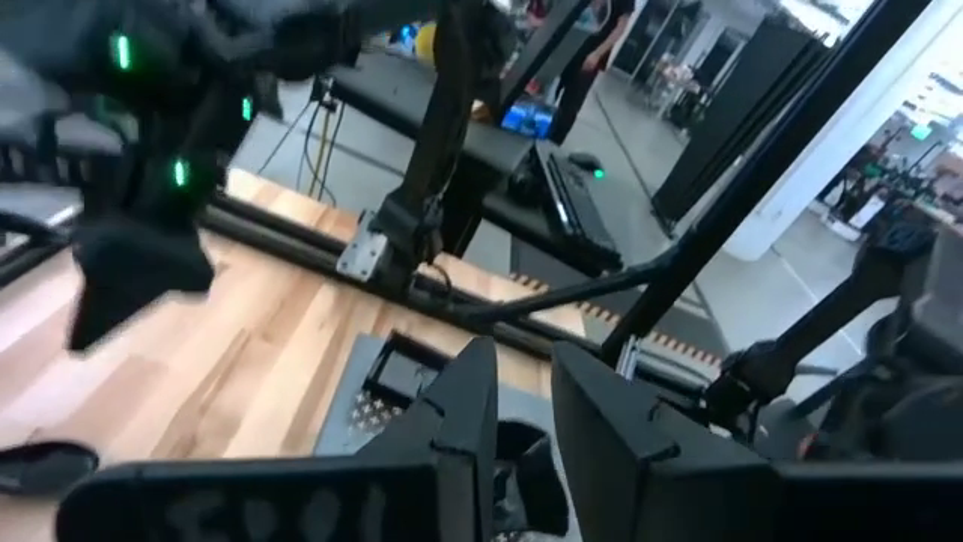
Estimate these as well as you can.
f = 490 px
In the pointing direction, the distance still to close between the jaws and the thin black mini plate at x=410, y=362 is 269 mm.
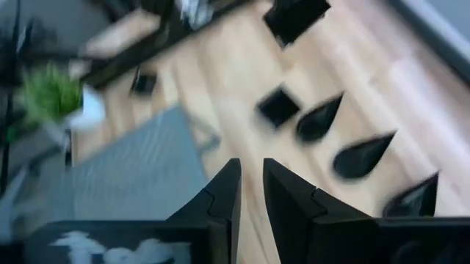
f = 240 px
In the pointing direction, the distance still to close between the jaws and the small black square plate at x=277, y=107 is 301 mm.
